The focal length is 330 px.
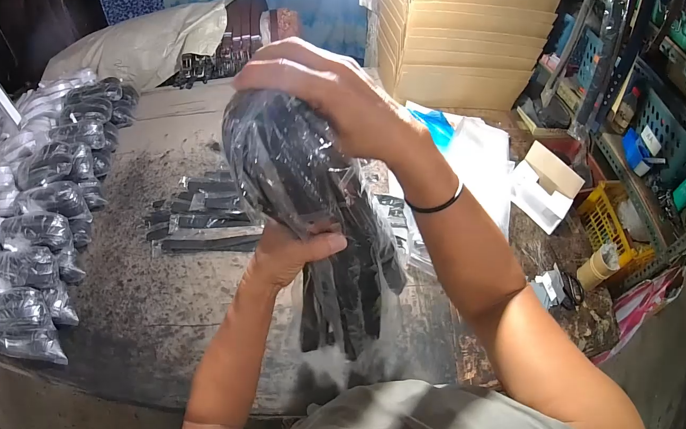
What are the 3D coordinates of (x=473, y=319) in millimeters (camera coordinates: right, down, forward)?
(141, 109, 312)

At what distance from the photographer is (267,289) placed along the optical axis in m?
0.34

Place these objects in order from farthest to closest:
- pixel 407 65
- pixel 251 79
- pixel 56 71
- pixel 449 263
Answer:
pixel 56 71 → pixel 407 65 → pixel 449 263 → pixel 251 79

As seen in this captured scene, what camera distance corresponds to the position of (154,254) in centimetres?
75.5

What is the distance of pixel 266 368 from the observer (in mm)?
630

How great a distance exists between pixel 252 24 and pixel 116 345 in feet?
4.23

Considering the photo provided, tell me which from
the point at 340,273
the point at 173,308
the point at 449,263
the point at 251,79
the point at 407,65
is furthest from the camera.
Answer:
the point at 407,65

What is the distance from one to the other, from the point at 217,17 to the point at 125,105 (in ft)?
1.71

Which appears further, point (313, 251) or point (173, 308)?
point (173, 308)

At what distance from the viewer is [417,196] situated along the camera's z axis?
278mm

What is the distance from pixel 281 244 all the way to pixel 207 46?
3.838ft

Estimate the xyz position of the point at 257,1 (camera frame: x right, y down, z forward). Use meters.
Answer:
(-0.345, -0.960, 1.194)

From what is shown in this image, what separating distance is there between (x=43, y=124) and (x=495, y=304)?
1407 mm

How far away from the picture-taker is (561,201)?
2.734ft

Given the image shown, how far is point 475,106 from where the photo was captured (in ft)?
3.77

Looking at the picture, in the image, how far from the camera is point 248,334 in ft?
1.09

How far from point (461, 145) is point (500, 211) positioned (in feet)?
0.88

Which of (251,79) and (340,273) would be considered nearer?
(251,79)

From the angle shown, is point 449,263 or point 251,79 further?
point 449,263

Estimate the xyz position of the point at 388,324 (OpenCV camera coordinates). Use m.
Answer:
(0.106, 0.243, 0.693)

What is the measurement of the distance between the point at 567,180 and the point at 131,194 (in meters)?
1.34

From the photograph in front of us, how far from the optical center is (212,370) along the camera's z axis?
31.8 centimetres

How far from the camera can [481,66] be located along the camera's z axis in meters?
0.93
